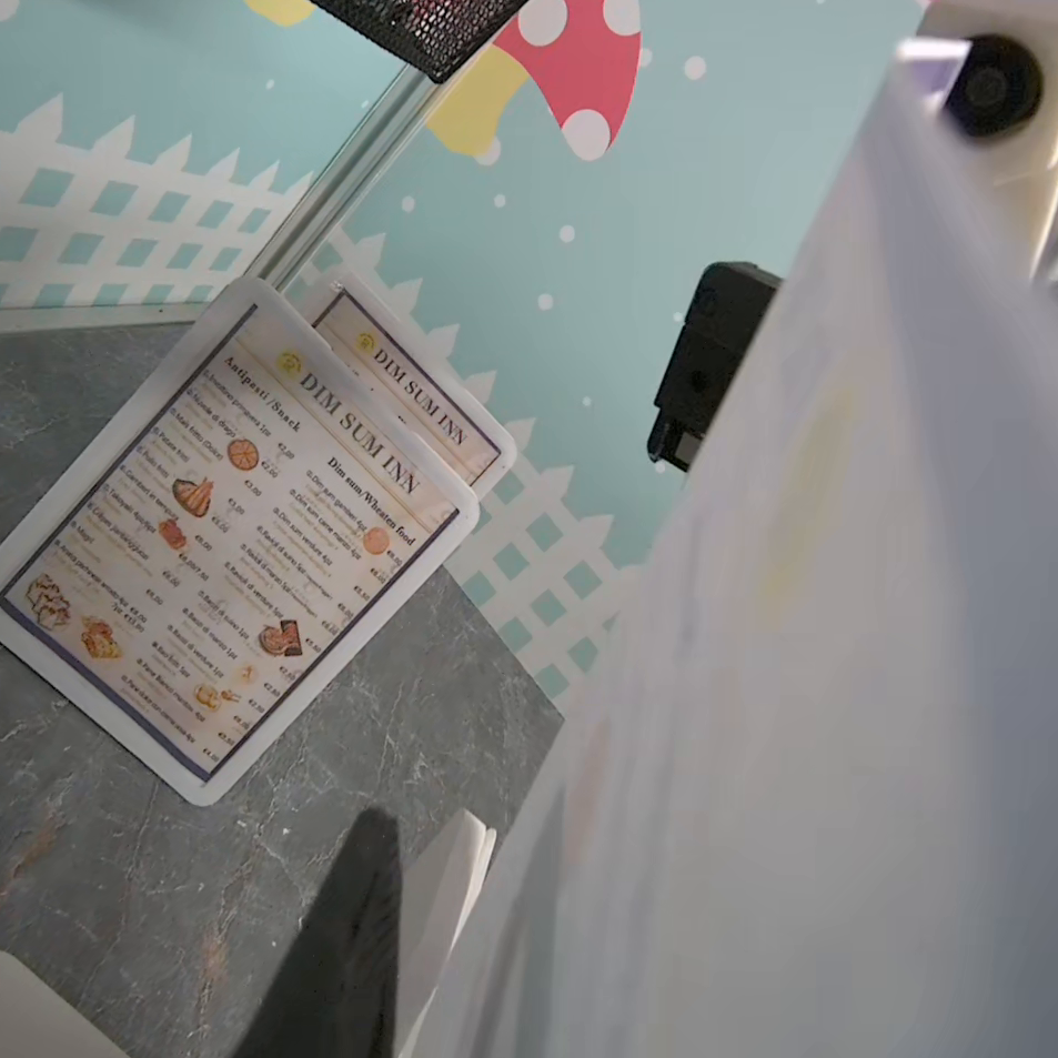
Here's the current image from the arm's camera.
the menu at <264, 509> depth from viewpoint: 383 mm
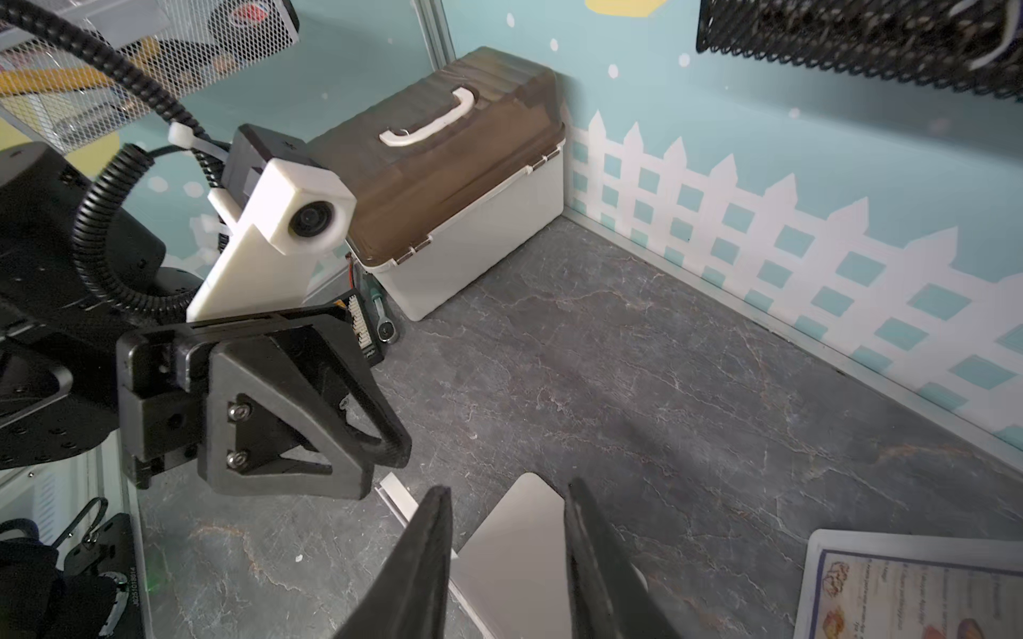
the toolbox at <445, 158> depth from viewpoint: 426 mm
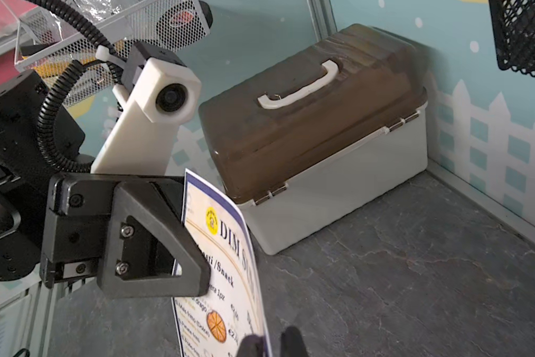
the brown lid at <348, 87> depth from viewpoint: 489 mm
